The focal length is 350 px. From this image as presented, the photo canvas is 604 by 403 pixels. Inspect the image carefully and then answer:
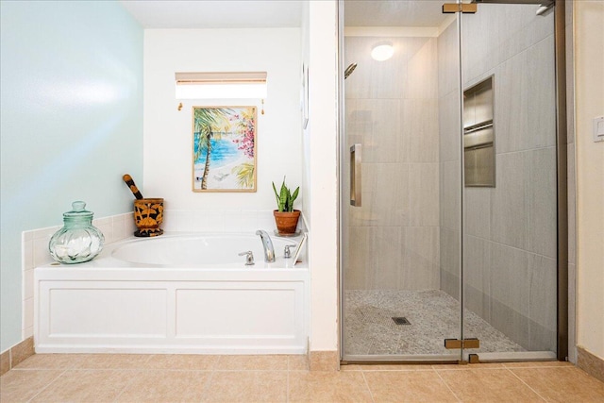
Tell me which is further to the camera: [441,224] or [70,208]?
[70,208]

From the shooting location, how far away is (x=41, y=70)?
200 cm

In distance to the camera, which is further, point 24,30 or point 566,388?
point 24,30

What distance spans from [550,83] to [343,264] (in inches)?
56.1

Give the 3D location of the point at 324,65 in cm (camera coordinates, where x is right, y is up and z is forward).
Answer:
(11, 67, 169)

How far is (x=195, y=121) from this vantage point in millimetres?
3244

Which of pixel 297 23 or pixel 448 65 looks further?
pixel 297 23

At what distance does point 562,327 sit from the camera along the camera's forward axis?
5.84 ft

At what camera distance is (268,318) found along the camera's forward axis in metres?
1.92

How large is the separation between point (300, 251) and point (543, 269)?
1301 mm

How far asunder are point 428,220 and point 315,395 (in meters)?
0.99

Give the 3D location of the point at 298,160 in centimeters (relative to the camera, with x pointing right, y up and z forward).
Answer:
(-3, 39, 329)

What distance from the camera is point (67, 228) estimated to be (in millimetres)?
2043

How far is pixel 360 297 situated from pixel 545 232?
1.03 meters

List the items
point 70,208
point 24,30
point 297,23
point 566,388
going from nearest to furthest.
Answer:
point 566,388 < point 24,30 < point 70,208 < point 297,23

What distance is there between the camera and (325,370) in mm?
1706

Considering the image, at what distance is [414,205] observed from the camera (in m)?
1.77

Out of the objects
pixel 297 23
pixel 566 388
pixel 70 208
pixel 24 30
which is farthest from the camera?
pixel 297 23

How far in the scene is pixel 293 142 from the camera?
3.28m

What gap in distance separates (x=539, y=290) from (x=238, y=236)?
2.17 metres

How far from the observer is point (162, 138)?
3256 millimetres

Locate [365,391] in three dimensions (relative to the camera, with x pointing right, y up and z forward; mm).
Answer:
(282, -840, 1532)

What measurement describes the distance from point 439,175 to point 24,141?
2.22 metres
